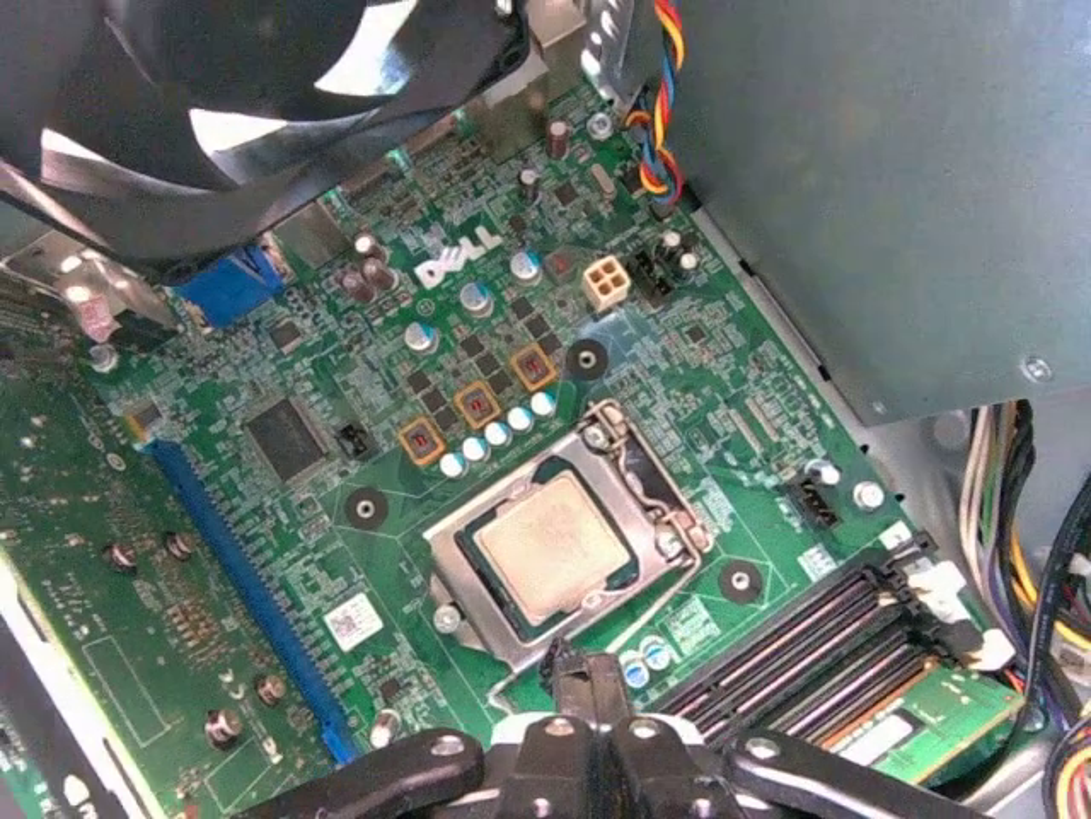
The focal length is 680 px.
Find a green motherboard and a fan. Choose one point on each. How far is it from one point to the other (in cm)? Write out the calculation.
Green motherboard: pixel (312, 422), depth ≈ 19.4 cm
Fan: pixel (111, 75), depth ≈ 10.3 cm
Difference across the image ≈ 5.4 cm
Depth difference = 19.4 - 10.3 = 9.1 cm
Total distance = √(difference across the image² + depth difference²) = √(5.4² + 9.1²) = 10.6 cm
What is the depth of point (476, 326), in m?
0.20
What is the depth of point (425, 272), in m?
0.20
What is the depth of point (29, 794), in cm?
11.5
